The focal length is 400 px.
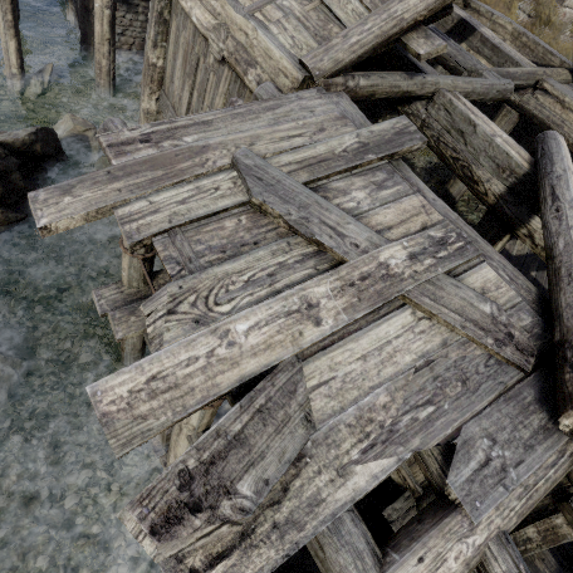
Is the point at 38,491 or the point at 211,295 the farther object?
the point at 38,491

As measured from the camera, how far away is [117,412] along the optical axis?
2751 mm

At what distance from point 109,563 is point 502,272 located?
6.84 meters

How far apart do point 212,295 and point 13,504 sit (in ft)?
19.4

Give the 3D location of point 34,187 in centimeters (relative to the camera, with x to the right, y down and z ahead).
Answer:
(-559, -226, 956)

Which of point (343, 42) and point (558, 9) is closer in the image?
point (343, 42)

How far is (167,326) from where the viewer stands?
3.02m

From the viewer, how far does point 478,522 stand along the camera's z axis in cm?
252

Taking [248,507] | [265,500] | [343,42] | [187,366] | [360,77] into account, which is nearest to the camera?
[248,507]

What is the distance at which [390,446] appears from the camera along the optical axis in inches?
108

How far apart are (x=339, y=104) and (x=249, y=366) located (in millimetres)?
3548

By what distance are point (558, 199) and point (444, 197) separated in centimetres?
740

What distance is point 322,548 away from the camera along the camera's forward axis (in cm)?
259

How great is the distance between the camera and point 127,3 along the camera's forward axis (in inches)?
530

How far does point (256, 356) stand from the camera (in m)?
2.96

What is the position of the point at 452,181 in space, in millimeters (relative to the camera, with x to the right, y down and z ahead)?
(4771, -3007, 10855)

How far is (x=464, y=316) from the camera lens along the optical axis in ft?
10.7

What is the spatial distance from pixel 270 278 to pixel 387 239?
3.80 feet

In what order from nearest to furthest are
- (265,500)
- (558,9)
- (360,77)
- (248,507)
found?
(248,507)
(265,500)
(360,77)
(558,9)

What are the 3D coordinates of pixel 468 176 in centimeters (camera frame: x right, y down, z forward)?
(287, -174, 596)

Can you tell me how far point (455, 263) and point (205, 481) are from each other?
261 centimetres

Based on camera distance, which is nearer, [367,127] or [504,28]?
[367,127]

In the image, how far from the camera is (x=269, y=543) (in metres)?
2.44
